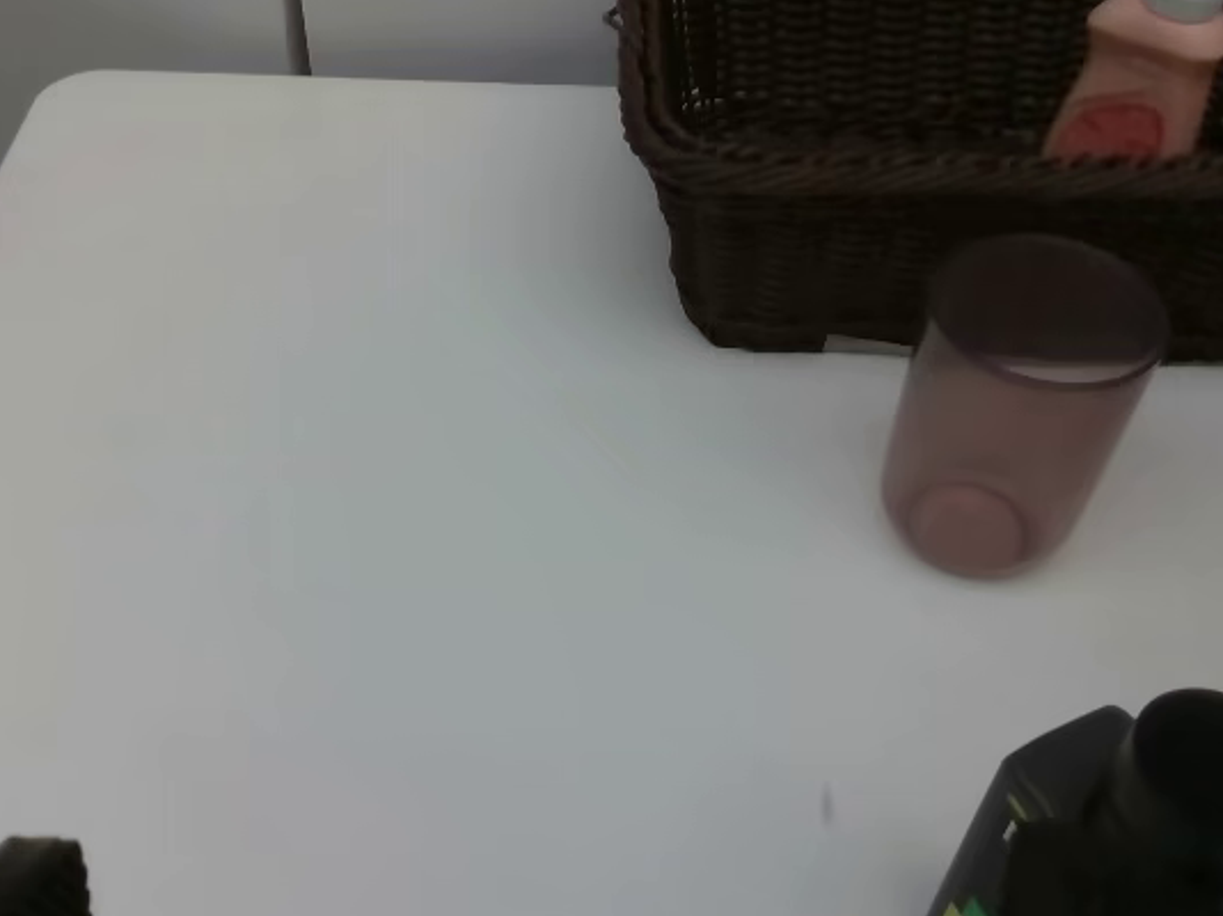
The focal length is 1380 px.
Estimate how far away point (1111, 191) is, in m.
0.444
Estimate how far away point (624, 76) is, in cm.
49.0
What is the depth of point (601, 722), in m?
0.424
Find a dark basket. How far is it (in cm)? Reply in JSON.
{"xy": [834, 129], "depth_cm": 60.9}
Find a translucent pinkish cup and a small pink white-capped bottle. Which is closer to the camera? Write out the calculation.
Translucent pinkish cup: at (1043, 342), depth ≈ 40.3 cm
Small pink white-capped bottle: at (1134, 101), depth ≈ 50.8 cm
Depths: 40.3 < 50.8
Closer to the camera: translucent pinkish cup
